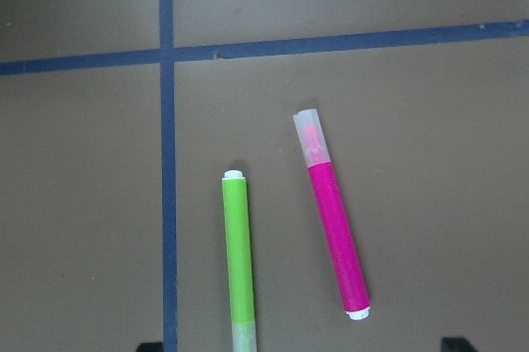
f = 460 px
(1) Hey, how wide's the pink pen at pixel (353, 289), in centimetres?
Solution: 1.5
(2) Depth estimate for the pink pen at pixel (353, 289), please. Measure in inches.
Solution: 11.0
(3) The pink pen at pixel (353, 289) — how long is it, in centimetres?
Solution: 13.3
